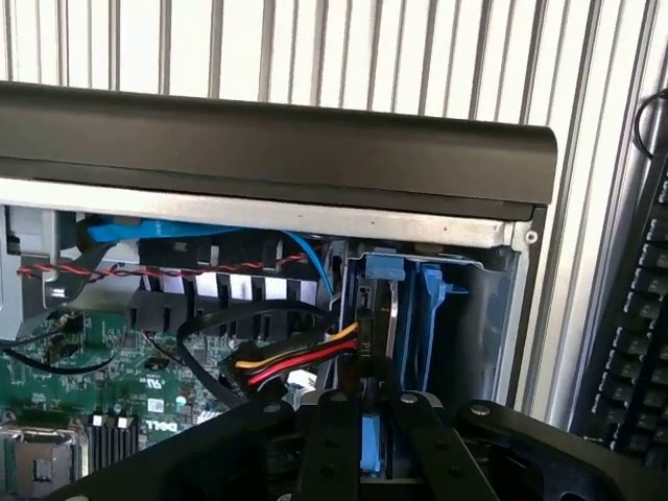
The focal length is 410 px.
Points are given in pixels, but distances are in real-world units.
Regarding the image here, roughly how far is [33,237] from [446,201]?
0.23m

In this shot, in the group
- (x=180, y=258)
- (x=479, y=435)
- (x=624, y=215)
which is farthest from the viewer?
(x=624, y=215)

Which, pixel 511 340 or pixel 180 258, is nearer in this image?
pixel 511 340

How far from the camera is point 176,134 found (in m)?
0.16

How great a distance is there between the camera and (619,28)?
0.30 metres

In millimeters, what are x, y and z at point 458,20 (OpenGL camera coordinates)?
(93, 175, -303)

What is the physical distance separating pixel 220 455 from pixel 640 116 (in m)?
0.37

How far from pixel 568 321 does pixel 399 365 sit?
0.651ft

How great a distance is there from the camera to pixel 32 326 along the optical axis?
25.9 cm

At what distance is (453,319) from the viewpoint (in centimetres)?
22.9

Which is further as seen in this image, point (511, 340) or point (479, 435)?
point (511, 340)

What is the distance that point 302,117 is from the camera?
0.16 metres

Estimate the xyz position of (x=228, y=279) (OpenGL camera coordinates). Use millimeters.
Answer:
(-61, -14, -239)

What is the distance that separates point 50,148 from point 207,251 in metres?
0.09

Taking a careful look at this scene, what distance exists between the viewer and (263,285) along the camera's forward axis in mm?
243

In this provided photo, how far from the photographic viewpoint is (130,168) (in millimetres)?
159

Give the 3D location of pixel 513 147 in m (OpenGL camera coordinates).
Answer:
(0.068, 0.041, -0.155)

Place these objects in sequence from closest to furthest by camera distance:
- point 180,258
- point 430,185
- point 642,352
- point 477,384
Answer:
1. point 430,185
2. point 477,384
3. point 180,258
4. point 642,352

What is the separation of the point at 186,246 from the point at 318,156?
115 millimetres

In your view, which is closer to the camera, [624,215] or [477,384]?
[477,384]

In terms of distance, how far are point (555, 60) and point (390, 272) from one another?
9.80 inches

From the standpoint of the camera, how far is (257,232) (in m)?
0.23

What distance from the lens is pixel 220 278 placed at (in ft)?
0.79
